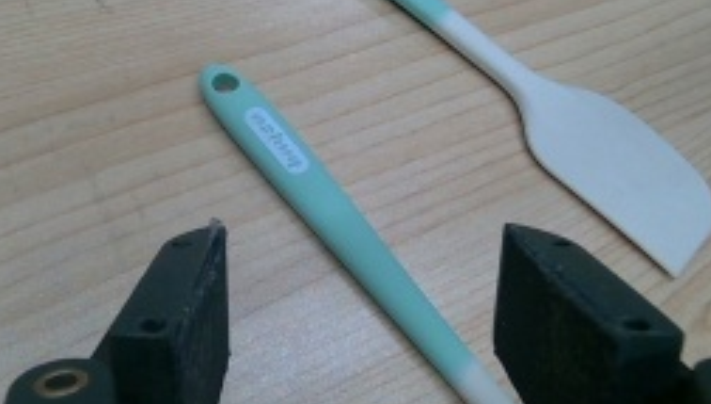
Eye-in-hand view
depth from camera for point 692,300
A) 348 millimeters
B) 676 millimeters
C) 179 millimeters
C)
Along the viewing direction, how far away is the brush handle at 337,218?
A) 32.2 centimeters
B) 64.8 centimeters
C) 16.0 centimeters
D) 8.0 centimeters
C)
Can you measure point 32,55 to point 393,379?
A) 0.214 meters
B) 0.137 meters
B)
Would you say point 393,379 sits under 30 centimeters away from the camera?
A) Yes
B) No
A)
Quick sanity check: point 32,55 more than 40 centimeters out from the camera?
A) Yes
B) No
B)
